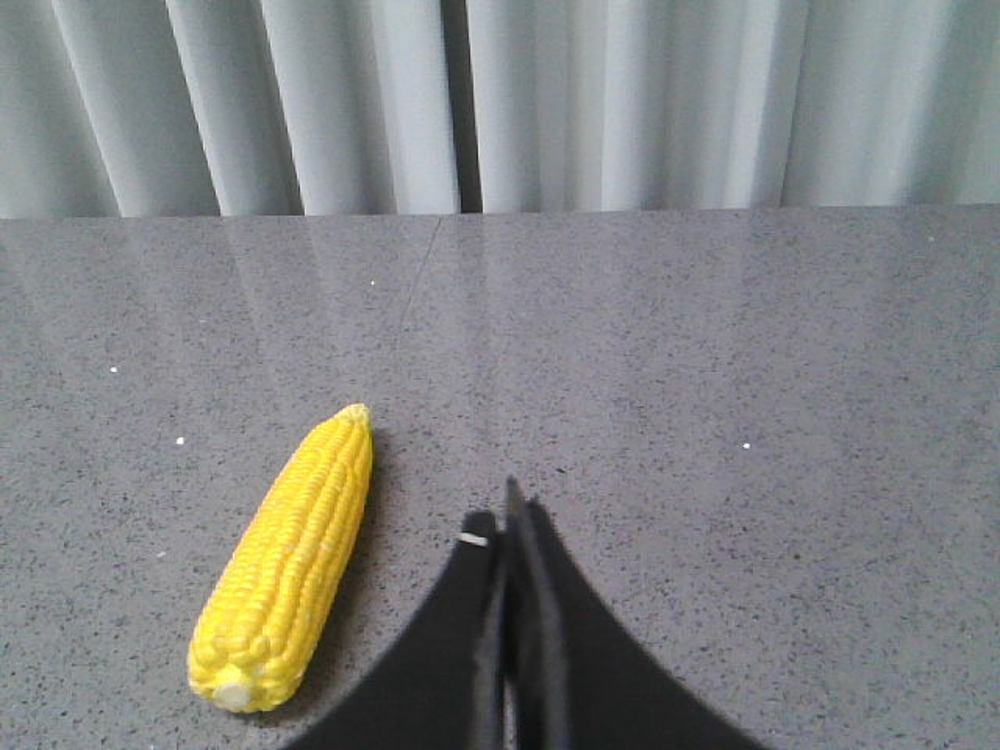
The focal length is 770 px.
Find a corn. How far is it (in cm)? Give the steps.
Position in the image: (266, 613)
Endpoints: (245, 536), (340, 576)
Size in the image = √((340 − 245)² + (576 − 536)²) = 103 px
Actual size ≈ 4.4 cm
Distance from the camera = focal length × actual size ÷ size in the image = 770 × 4.4 ÷ 103 = 32.9 cm
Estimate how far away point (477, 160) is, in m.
0.738
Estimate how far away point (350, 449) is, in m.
0.394
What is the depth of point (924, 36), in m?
0.623
